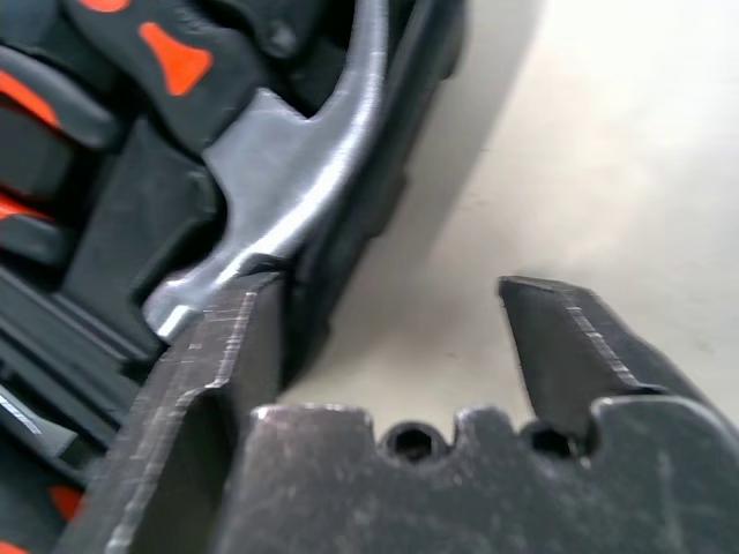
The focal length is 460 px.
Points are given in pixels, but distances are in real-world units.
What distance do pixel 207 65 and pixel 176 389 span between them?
0.079 metres

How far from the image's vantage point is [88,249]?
12.4 centimetres

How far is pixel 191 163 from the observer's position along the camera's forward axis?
0.113 m

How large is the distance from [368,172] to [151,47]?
0.203ft

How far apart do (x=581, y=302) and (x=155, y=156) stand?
0.106 meters

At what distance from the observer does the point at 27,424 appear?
0.126m

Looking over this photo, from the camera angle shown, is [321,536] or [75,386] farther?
[75,386]

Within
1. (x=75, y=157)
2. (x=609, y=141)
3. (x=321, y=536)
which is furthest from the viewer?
(x=75, y=157)

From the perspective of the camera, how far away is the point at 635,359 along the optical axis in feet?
0.218

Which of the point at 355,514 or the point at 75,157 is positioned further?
the point at 75,157

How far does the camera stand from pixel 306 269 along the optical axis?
103 millimetres

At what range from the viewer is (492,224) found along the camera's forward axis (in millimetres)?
106

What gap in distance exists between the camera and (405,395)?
0.112 metres

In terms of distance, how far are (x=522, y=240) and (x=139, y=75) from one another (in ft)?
0.333

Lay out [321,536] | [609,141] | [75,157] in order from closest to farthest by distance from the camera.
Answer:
[321,536] < [609,141] < [75,157]

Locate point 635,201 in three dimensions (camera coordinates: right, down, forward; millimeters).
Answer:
(60, -16, 98)

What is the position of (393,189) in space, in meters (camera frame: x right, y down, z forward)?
(0.007, -0.020, 0.108)

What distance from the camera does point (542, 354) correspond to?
91 millimetres

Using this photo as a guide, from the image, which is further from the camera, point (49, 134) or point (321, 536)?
point (49, 134)

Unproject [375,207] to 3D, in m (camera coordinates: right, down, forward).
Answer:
(0.003, -0.015, 0.102)

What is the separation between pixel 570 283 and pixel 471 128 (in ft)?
0.139

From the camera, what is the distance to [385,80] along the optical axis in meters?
0.099
